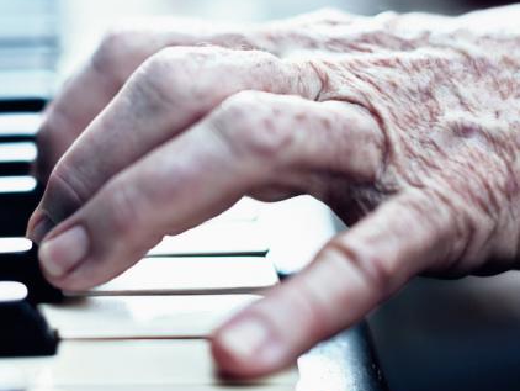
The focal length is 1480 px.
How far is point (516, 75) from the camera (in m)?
0.354
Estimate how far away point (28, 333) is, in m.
0.297
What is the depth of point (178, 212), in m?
0.299
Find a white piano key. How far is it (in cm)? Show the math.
Pixel: (138, 364)
Endpoints: (44, 366), (296, 371)
Apparent size = √((296 − 44)² + (371 − 366)²) = 252 px
True size ≈ 5.0 cm
Depth = focal length × true size ÷ apparent size = 1480 × 5.0 ÷ 252 = 29.4 cm
